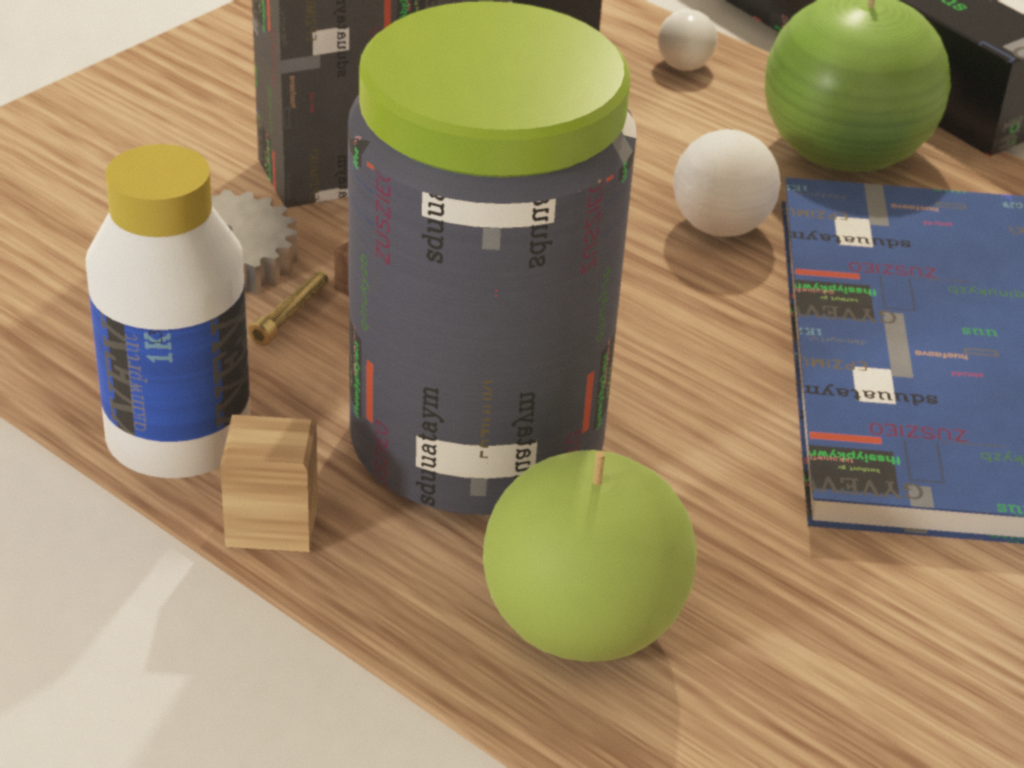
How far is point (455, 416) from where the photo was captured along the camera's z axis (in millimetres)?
556

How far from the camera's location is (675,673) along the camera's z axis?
541 mm

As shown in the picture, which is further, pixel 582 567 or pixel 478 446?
pixel 478 446

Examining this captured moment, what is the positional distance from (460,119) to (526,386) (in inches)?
3.45

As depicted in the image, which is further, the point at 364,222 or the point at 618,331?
the point at 618,331

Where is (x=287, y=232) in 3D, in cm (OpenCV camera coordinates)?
(-8.1, -5.5, 68.1)

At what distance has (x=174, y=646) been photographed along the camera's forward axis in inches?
21.38

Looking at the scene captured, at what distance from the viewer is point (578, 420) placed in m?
0.573

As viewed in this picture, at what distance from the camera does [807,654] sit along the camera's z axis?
0.549 meters

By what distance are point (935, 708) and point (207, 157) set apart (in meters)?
0.364

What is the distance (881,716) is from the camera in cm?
53.2

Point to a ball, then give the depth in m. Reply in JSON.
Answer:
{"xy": [726, 183], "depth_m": 0.688}

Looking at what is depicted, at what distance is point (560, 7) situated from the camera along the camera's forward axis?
748 mm

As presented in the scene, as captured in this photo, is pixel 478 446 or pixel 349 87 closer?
pixel 478 446

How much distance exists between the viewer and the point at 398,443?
572mm

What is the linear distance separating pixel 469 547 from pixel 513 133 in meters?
0.140

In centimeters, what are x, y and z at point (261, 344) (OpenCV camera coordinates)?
(-8.6, -1.4, 64.8)

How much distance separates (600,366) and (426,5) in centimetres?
18.4

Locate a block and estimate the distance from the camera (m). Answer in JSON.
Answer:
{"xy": [270, 483], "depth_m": 0.553}
